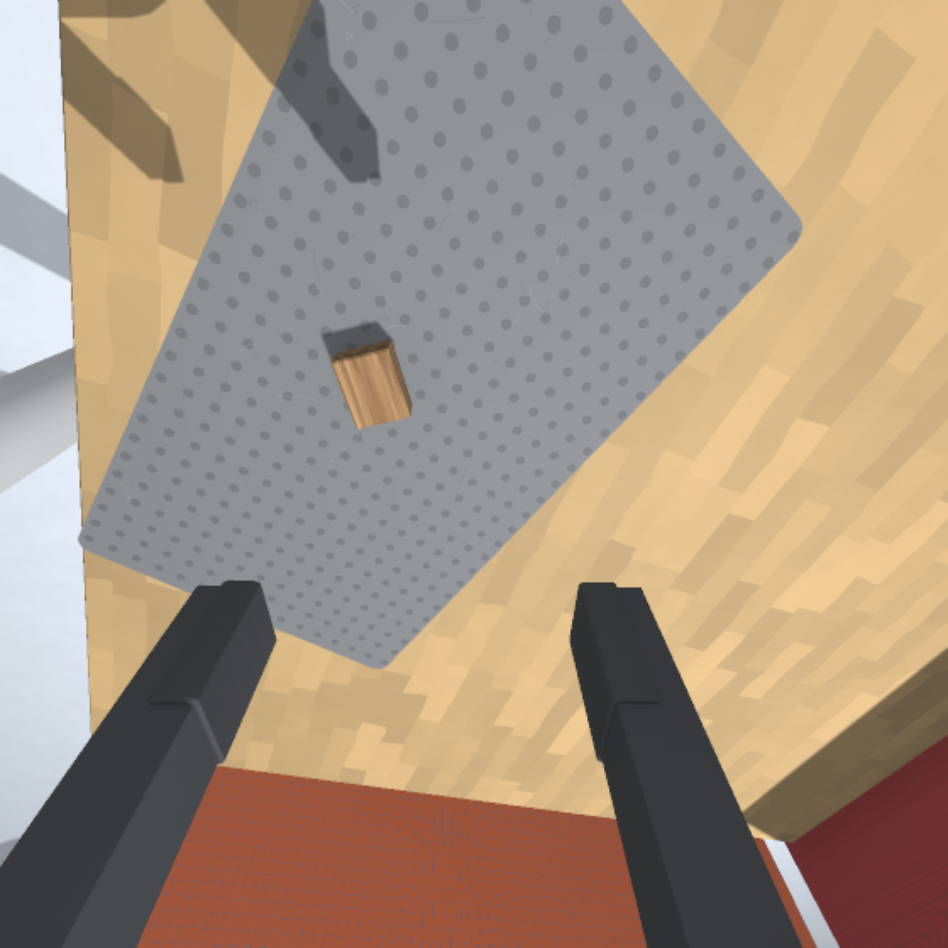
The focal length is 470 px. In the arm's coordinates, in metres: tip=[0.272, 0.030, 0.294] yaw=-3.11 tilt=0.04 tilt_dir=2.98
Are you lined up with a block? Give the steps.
Block: pixel (373, 383)
Where the gripper would land: (436, 362)
Offset right in the image ≈ -0.035 m
Offset up in the image ≈ -0.005 m
Image right, in the arm's axes = (cos(yaw), sin(yaw)) = (cos(-3.11), sin(-3.11)) = (-1.000, -0.032)
Image up, in the arm's axes = (-sin(yaw), cos(yaw)) = (0.032, -1.000)
Move = offset right * image right + offset up * image up = -0.035 * (-1.000, -0.032) + (-0.005) * (0.032, -1.000) = (0.035, 0.006) m
New position = tip + move = (0.272, 0.030) + (0.035, 0.006) = (0.307, 0.036) m
Length of the move = sqrt(0.035^2 + 0.006^2) = 0.036 m
Lined up (within 0.02 m)? 0.036 >= 0.02, so no
